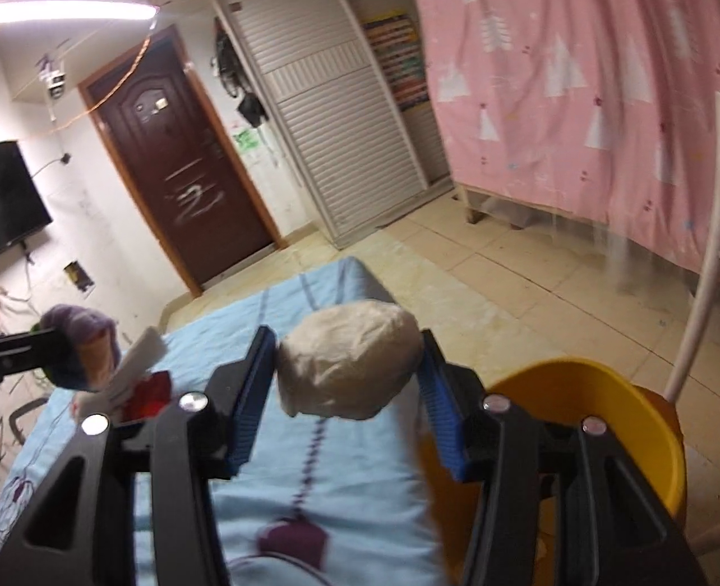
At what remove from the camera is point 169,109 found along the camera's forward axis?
2.09 meters

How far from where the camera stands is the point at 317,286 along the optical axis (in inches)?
14.47

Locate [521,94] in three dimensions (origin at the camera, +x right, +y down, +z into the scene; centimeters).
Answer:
(64.0, -74.4, 106.4)

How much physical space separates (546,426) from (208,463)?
3.14 inches

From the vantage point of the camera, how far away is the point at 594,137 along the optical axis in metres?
0.85

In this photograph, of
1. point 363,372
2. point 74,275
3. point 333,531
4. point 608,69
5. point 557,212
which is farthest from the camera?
point 74,275

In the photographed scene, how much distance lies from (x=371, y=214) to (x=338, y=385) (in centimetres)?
221.7

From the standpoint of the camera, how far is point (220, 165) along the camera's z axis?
94.86 inches

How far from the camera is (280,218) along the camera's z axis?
8.742ft

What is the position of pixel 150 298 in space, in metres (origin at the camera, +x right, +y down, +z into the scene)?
(-1.681, 0.082, 2.423)

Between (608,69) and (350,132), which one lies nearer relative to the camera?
(608,69)

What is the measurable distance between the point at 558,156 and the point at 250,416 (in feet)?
4.37

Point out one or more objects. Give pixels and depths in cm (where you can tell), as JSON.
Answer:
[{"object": "yellow bin", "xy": [635, 417]}, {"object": "crumpled pale wad", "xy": [349, 359], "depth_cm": 9.7}]

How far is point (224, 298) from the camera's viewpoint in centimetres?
240.2

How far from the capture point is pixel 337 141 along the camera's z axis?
196.3 centimetres

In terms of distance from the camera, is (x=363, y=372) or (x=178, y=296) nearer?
(x=363, y=372)

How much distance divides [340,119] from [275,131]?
1.330ft

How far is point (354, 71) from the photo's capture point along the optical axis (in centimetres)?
180.5
